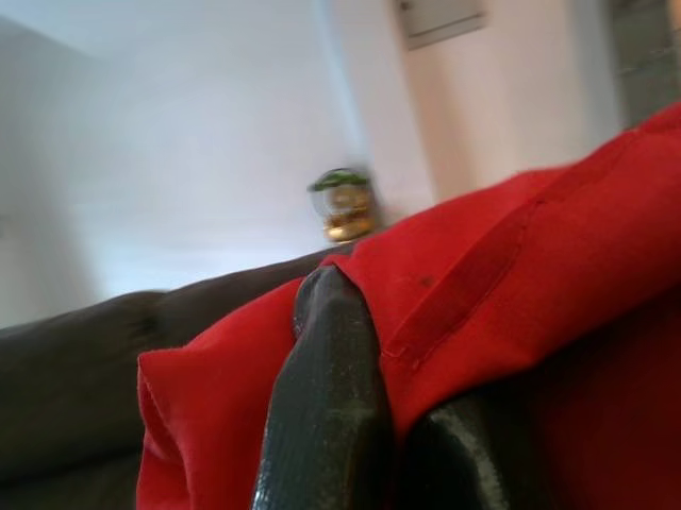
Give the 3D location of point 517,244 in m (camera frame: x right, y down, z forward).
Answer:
(0.026, -0.001, 0.063)

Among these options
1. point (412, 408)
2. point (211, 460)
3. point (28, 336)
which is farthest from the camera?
point (28, 336)

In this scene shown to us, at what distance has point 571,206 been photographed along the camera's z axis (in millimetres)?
64

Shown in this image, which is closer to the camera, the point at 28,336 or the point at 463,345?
the point at 463,345

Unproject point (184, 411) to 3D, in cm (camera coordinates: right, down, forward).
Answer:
(-3.1, 3.2, 8.5)

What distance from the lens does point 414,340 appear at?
6.0 centimetres

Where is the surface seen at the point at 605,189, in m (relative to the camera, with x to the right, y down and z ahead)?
(0.039, -0.009, 0.064)

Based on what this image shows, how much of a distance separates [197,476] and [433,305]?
54 millimetres

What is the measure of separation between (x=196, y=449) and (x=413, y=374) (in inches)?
1.86

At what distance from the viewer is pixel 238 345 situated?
9.4cm

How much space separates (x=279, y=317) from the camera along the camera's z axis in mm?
102

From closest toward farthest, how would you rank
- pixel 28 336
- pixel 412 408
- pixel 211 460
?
pixel 412 408 < pixel 211 460 < pixel 28 336

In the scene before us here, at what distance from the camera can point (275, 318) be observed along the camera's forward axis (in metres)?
0.102

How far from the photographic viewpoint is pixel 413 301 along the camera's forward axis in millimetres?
67

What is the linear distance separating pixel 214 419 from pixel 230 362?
0.040 feet

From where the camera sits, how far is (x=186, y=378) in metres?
0.089

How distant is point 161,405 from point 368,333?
0.174 feet

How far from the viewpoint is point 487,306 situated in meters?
0.060

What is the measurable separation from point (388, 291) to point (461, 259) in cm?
1.3

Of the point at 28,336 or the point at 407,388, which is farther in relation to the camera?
the point at 28,336

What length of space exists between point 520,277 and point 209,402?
0.063 metres

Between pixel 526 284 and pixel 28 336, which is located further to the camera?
pixel 28 336

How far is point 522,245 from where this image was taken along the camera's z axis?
0.063m
